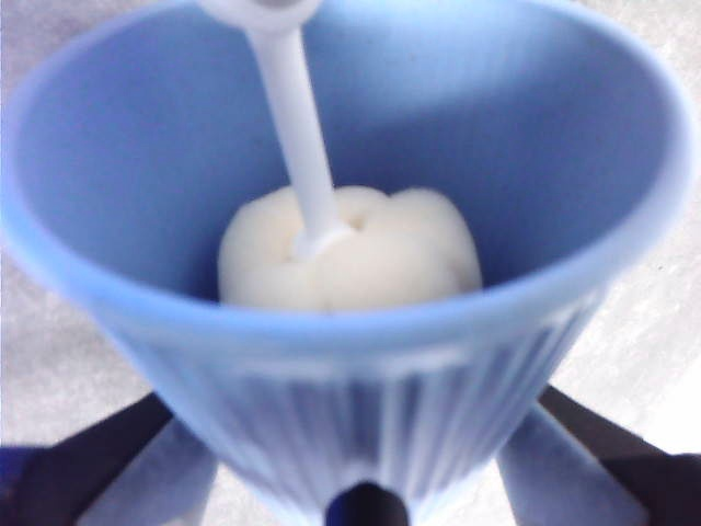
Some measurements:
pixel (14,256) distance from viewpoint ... 0.124 m.
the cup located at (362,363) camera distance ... 0.056 m.
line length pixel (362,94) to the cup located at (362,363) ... 0.072 m.
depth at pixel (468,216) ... 0.114 m.
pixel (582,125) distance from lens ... 0.088 m.
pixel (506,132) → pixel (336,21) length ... 0.041 m.
